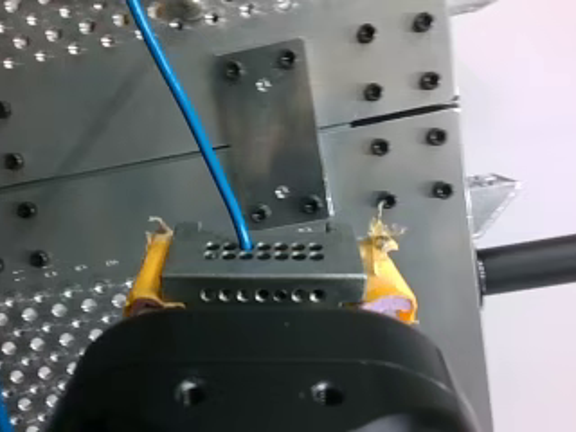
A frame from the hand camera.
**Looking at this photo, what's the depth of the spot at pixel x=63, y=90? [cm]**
31 centimetres

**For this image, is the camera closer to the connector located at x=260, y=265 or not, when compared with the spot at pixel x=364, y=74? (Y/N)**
Y

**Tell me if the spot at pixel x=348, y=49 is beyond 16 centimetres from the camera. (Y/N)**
Y

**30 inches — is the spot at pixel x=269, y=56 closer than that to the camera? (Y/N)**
Y

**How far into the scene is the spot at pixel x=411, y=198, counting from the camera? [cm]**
31 centimetres

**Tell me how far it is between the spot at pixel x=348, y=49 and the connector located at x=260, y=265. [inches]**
8 inches

